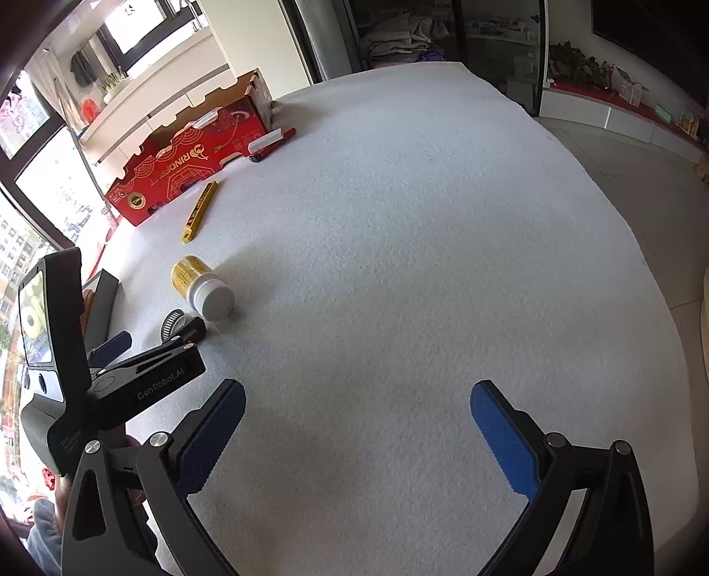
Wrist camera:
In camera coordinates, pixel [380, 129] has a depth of 28 centimeters.
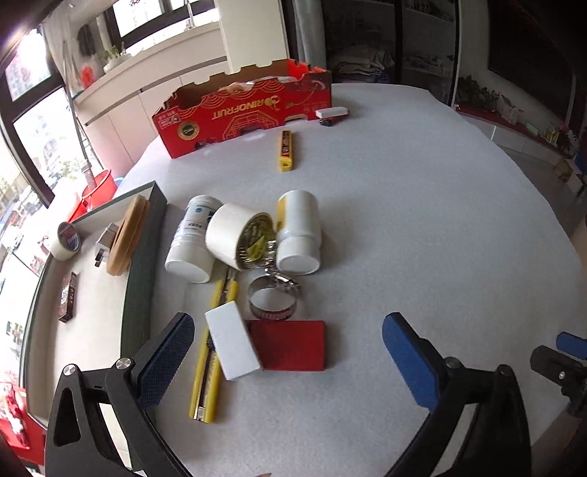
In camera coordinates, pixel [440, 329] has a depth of 13 centimeters.
